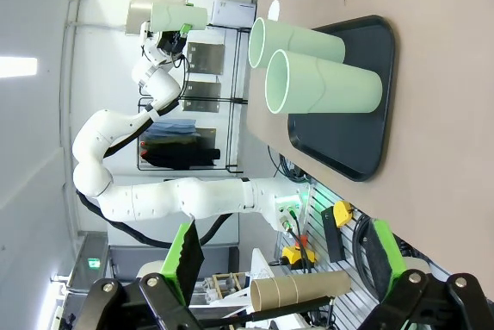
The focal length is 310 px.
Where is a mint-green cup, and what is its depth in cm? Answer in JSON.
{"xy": [305, 84], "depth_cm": 38.6}
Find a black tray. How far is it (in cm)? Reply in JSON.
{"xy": [345, 141], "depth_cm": 53.6}
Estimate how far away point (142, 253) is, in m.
4.386
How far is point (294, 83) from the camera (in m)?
0.380
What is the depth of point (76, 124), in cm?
371.2
